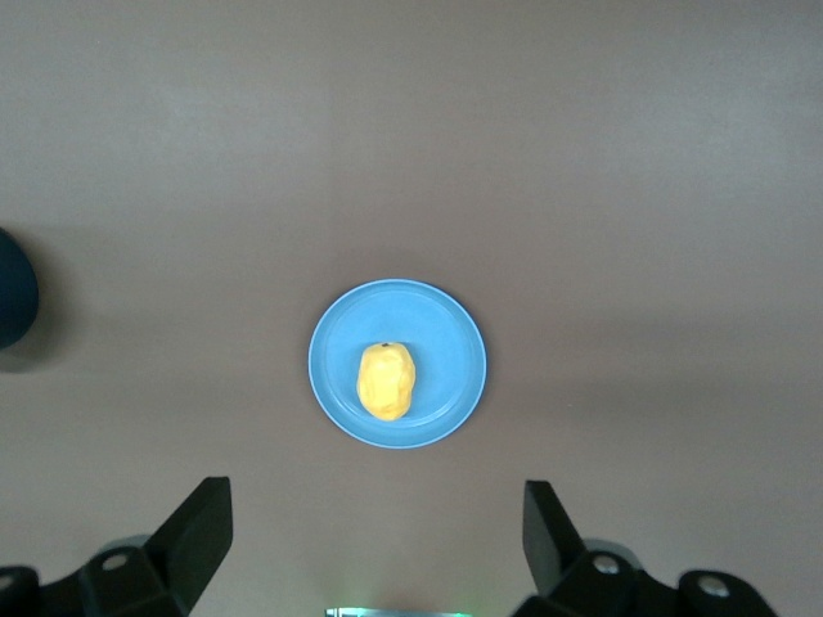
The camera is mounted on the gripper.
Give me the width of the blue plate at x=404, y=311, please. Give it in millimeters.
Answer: 198mm.
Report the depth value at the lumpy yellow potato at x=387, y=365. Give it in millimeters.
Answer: 524mm.
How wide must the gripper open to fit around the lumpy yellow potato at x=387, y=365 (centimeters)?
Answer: 6.1cm.
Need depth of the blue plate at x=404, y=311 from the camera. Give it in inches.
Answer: 22.0in.
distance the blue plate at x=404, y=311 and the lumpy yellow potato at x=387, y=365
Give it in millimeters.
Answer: 68mm.
